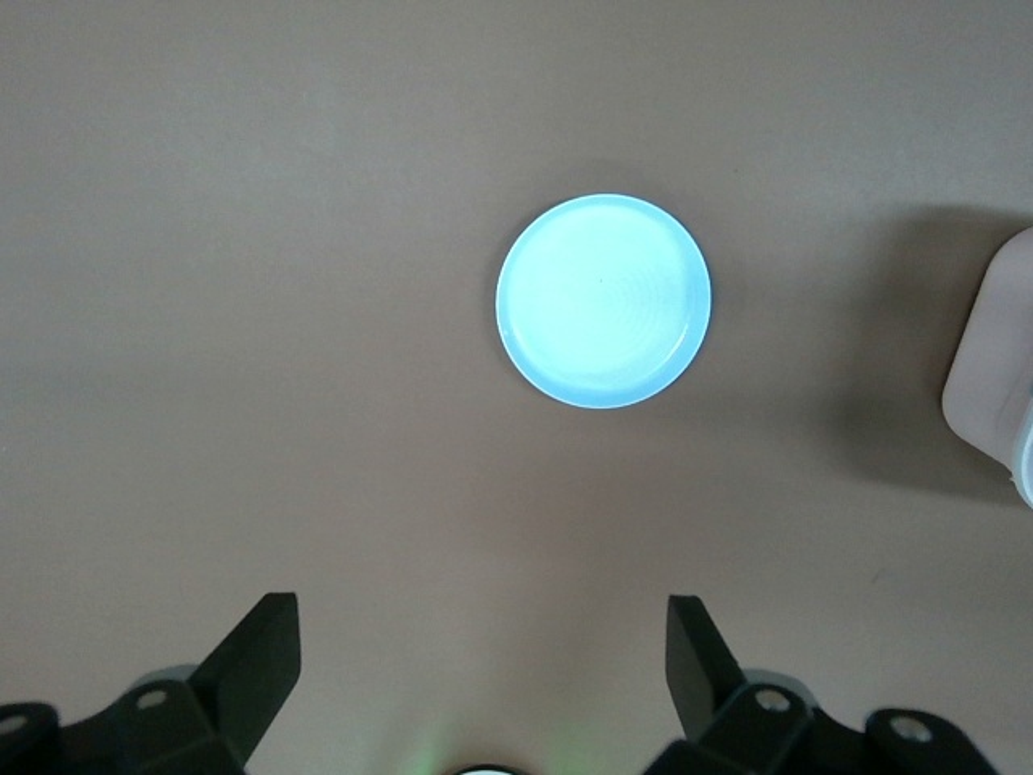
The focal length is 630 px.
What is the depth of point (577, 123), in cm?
51.9
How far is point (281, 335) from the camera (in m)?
0.58
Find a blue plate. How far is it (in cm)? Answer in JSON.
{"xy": [602, 301], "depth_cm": 55.3}
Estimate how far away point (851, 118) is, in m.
0.51
